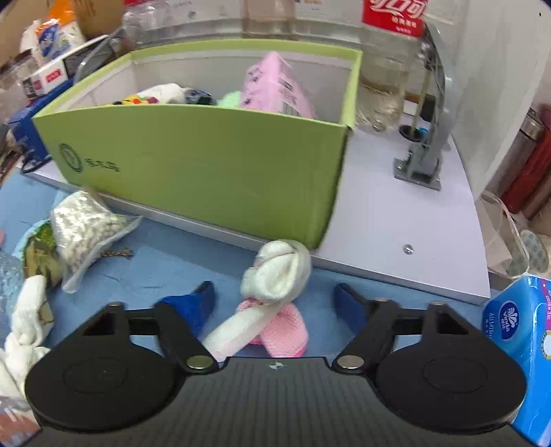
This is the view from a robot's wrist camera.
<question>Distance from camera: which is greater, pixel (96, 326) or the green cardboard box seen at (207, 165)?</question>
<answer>green cardboard box seen at (207, 165)</answer>
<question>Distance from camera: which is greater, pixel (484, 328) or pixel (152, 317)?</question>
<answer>pixel (484, 328)</answer>
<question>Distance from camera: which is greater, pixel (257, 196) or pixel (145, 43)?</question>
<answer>pixel (145, 43)</answer>
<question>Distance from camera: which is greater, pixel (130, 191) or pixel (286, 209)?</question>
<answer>pixel (130, 191)</answer>
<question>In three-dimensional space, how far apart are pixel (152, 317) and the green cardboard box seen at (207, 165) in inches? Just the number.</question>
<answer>3.2</answer>
